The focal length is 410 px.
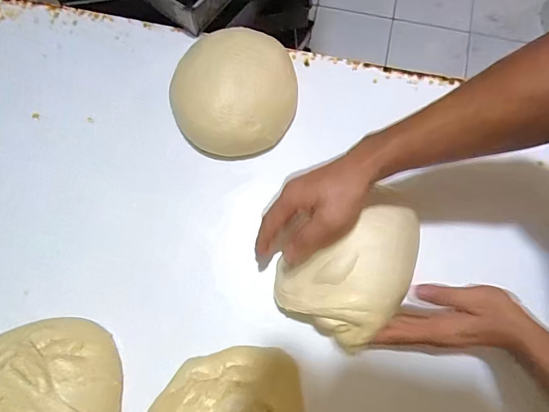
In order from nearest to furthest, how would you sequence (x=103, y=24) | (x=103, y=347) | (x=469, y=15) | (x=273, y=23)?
(x=103, y=347)
(x=103, y=24)
(x=273, y=23)
(x=469, y=15)

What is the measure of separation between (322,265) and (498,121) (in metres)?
0.23

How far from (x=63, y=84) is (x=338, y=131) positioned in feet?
1.40

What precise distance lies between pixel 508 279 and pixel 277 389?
1.109 ft

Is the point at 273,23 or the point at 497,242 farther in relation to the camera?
the point at 273,23

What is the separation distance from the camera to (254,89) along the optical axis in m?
0.54

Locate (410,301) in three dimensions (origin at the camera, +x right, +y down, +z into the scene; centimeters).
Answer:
(14.8, 10.3, 44.1)

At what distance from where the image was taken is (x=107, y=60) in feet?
2.01

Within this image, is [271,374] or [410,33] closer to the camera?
[271,374]

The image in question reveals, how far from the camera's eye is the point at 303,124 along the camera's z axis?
64.9cm

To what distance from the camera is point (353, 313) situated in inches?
17.98

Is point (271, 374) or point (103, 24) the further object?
point (103, 24)

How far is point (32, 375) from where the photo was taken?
44.9 centimetres

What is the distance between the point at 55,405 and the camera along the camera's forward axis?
44.4 cm

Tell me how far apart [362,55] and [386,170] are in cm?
143.7

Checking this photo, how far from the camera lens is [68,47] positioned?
2.033 feet

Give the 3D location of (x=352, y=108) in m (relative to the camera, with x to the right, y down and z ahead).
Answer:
(0.122, -0.153, 0.637)

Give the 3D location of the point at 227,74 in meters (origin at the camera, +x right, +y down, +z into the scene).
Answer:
(-0.061, -0.170, 0.524)

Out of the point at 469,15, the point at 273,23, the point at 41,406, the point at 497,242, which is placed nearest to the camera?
the point at 41,406

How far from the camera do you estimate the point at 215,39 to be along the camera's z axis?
1.757 ft

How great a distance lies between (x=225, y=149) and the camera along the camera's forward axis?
555 mm

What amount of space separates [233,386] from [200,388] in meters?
0.04

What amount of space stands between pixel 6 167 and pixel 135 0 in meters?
0.32
